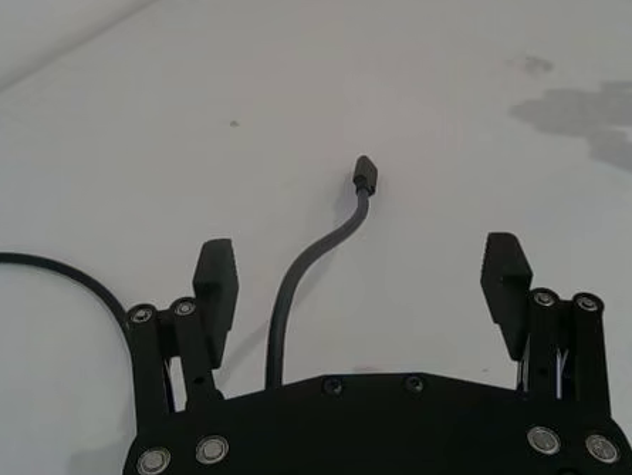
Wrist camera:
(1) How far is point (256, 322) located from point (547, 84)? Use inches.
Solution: 8.1 in.
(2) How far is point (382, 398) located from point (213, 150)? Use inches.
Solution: 8.9 in.
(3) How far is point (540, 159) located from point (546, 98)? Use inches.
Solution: 2.0 in.
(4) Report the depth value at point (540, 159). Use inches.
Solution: 10.4 in.
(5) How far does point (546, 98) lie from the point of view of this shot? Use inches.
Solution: 11.5 in.
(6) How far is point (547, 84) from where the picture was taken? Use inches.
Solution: 11.8 in.
